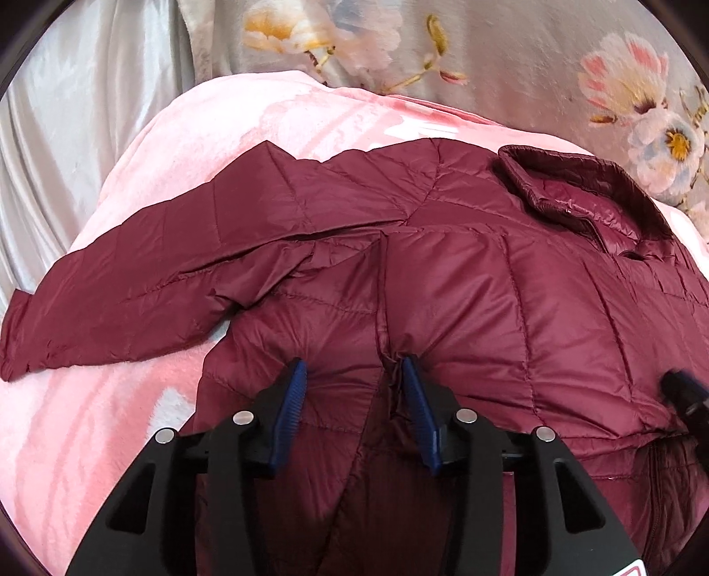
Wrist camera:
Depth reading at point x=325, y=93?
12.9 inches.
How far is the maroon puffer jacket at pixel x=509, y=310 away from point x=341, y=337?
3.4 inches.
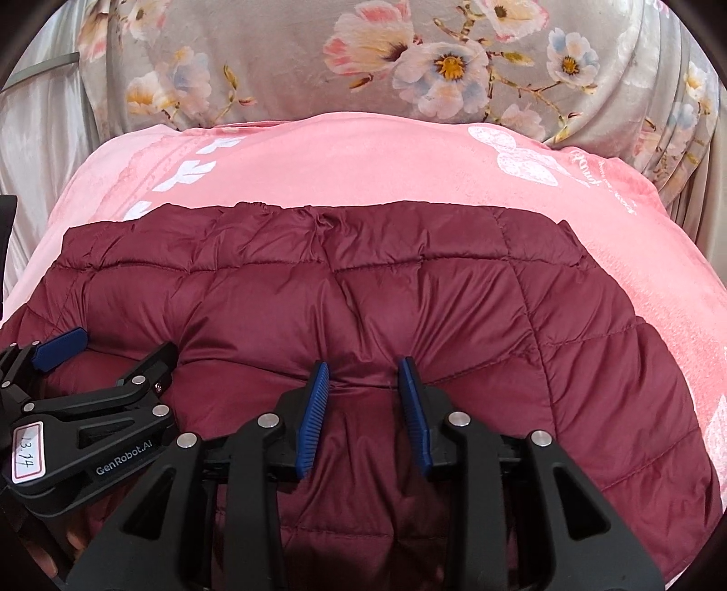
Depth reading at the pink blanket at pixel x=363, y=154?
15.0 inches.
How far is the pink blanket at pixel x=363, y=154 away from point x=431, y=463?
16.1 inches.
